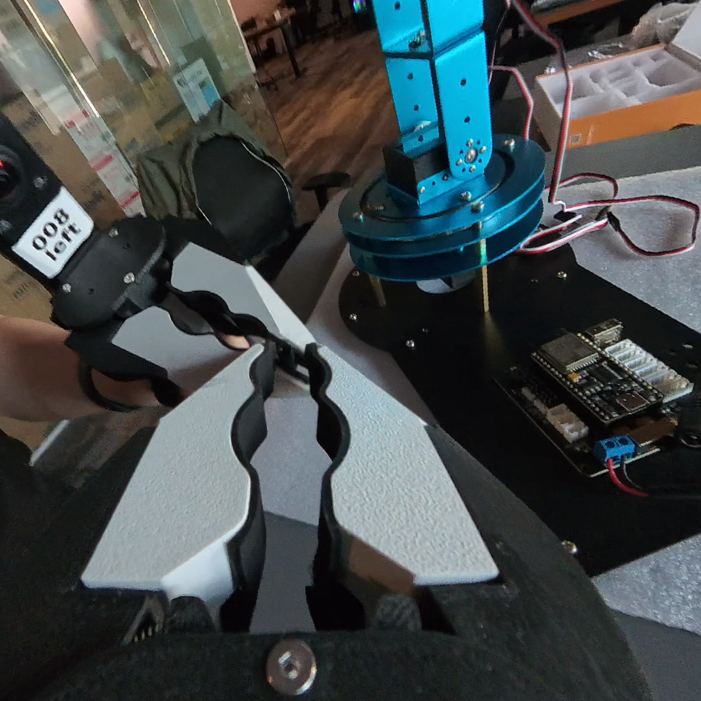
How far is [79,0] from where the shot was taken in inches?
88.40

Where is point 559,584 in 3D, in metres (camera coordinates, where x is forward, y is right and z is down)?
(0.065, 0.031, 0.036)

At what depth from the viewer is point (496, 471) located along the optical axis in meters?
0.20

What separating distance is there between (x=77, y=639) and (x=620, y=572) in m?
0.19

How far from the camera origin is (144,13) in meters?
2.61

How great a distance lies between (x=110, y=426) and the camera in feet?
6.30

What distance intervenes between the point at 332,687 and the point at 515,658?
0.03m

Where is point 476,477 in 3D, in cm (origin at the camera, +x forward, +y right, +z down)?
(8.4, 2.4, 2.6)

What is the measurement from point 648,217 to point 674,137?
121mm

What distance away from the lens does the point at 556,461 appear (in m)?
0.20

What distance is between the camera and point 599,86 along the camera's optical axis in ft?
3.74

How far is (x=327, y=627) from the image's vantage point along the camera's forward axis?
0.566 ft

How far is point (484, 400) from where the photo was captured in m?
0.23

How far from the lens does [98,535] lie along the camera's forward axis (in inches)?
2.47

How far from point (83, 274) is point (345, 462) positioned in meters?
0.19

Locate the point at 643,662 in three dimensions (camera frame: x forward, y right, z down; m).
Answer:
(0.147, 0.098, 0.108)
